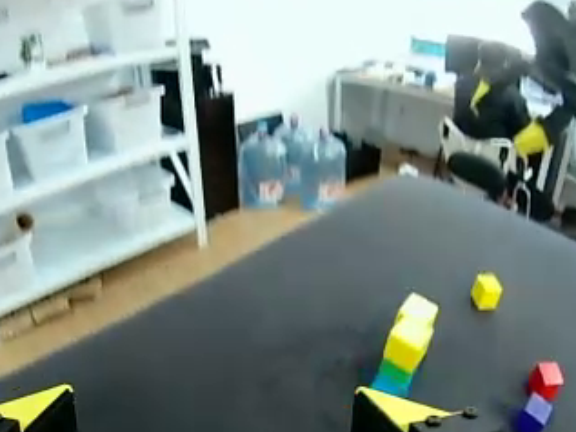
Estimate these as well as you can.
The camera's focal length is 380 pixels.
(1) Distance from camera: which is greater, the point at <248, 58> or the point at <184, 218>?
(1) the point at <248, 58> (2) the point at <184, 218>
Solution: 1
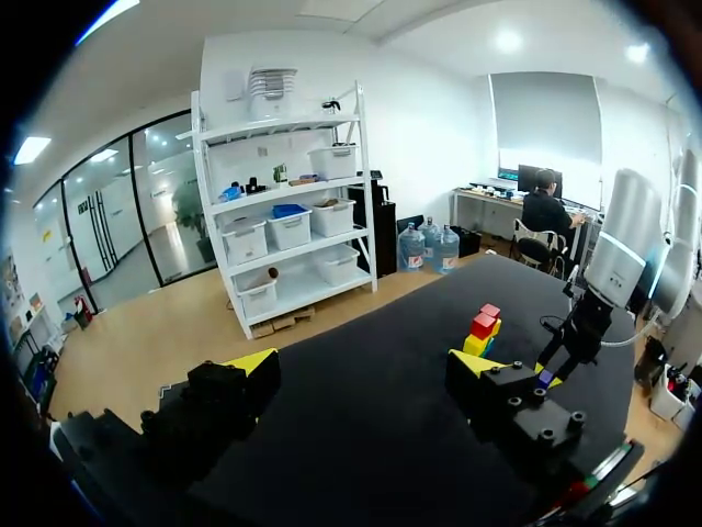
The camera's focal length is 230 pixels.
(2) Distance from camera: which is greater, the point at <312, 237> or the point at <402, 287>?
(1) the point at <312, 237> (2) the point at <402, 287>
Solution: 2
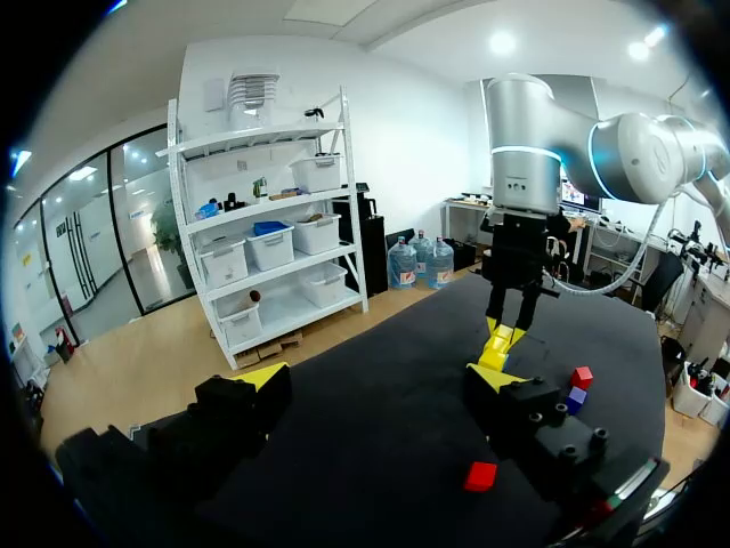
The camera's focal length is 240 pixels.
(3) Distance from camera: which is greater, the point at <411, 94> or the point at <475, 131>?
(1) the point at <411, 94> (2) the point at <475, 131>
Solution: 2
